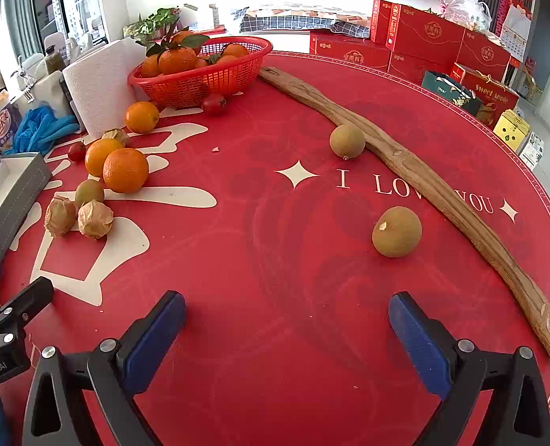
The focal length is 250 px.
- range to pixel (229, 325): 10.9 centimetres
- pixel (345, 412) distance to camera: 8.2 centimetres
- nearer to lens (pixel (84, 206) / pixel (242, 34)): pixel (84, 206)
- closer one (pixel (206, 79), pixel (464, 245)): pixel (464, 245)
- Euclidean pixel (345, 412)–pixel (242, 34): 160.9 centimetres
- pixel (425, 234) depth value: 13.5 centimetres
